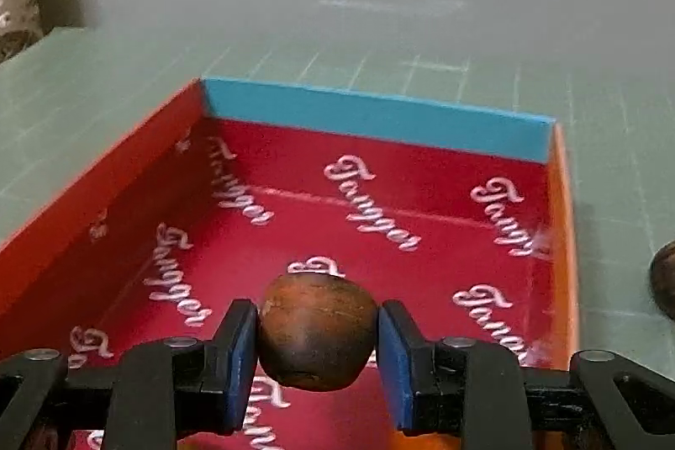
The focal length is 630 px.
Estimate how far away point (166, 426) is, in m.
0.075
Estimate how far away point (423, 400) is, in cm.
9.7
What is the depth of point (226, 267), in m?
0.258
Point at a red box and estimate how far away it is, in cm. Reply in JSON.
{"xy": [563, 223], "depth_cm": 19.2}
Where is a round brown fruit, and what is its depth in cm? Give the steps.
Location: (317, 332)
Endpoints: (313, 391), (321, 272)
Apparent size = √((321 − 313)² + (391 − 272)²) = 119 px
Real size ≈ 2.7 cm
Depth = focal length × real size / apparent size = 630 × 2.7 / 119 = 14.3 cm
